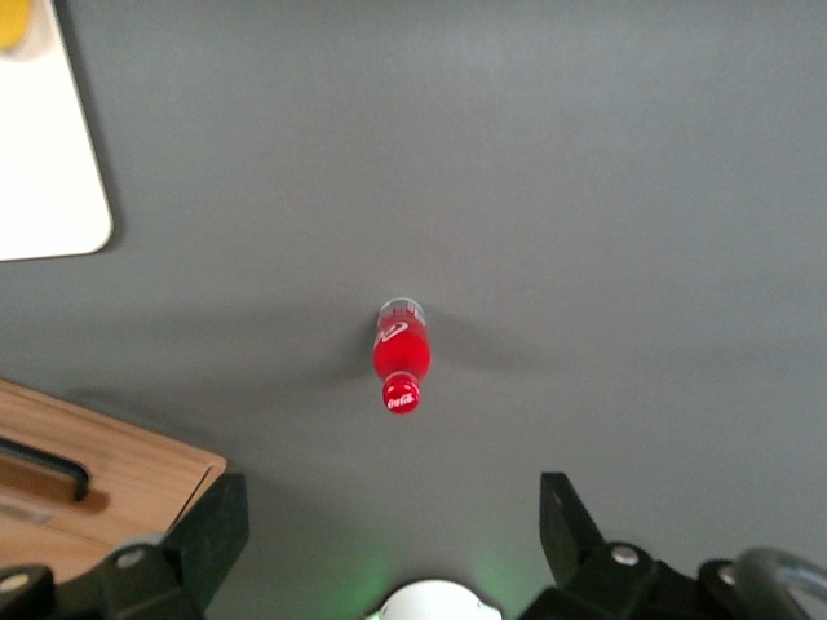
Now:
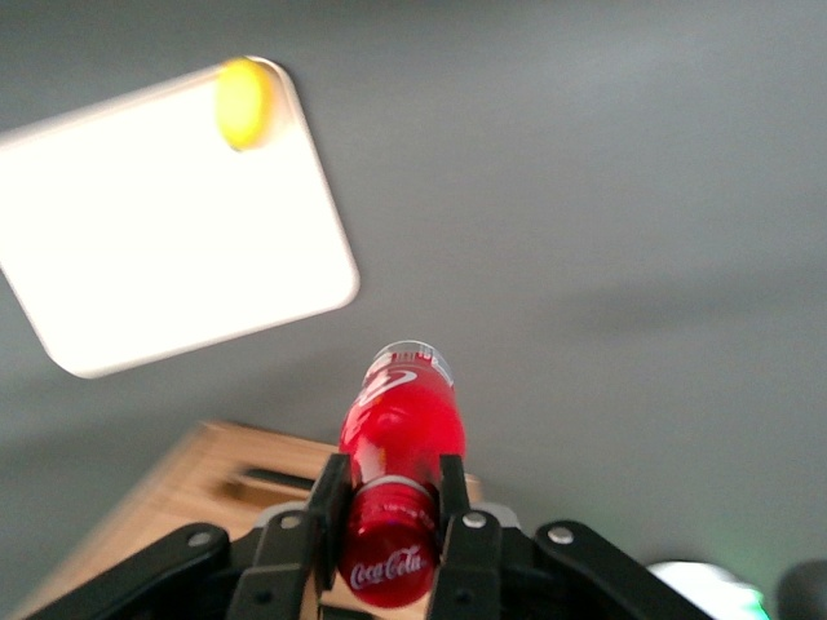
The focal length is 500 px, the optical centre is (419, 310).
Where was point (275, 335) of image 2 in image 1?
[10, 271]
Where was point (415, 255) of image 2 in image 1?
[176, 214]
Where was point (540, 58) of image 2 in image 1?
[328, 34]
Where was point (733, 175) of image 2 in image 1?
[513, 198]
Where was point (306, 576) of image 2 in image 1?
on the gripper
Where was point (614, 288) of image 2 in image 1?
[384, 291]
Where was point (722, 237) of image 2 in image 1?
[498, 259]
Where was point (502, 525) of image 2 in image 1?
on the gripper
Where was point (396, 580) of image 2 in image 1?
moved
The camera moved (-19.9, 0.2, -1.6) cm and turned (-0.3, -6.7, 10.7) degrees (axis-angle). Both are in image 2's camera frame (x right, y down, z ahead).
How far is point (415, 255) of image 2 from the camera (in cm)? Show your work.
In image 1: (176, 214)
Lens distortion: small
Without the rotation = (176, 214) rotated by (0.3, 6.7, -10.7) degrees = (231, 255)
Disparity in x = 231 - 415 = -184 px
Pixels from centre = 231 - 419 = -188 px
Depth = (focal length * move right - pixels from centre * move ahead) / disparity = (500 * (-19.9) - (-188) * (-1.6)) / (-184) = (-9950 - 300.8) / (-184) = -10250.8 / (-184) = 55.7 cm
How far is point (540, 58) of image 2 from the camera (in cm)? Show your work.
In image 1: (328, 34)
Lens distortion: small
Without the rotation = (328, 34) rotated by (0.3, 6.7, -10.7) degrees = (338, 52)
Disparity in x = 338 - 540 = -202 px
Pixels from centre = 338 - 419 = -81 px
Depth = (focal length * move right - pixels from centre * move ahead) / disparity = (500 * (-19.9) - (-81) * (-1.6)) / (-202) = (-9950 - 129.6) / (-202) = -10079.6 / (-202) = 49.9 cm
